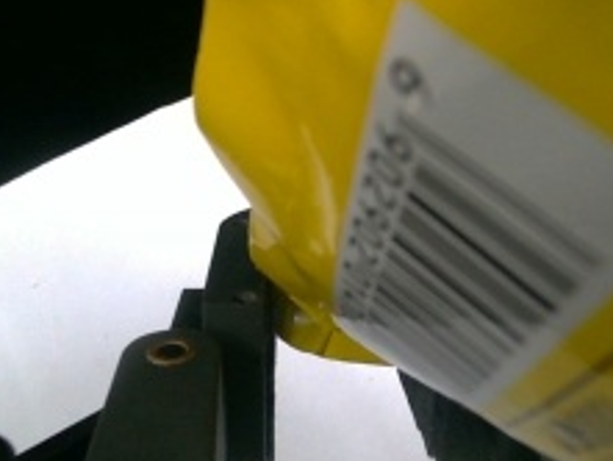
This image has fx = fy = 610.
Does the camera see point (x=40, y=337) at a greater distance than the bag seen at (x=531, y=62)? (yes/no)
yes
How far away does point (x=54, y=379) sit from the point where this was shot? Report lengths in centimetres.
approximately 25.3 cm
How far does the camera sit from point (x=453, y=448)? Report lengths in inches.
approximately 3.2 in
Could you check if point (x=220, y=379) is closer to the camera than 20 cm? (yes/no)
yes
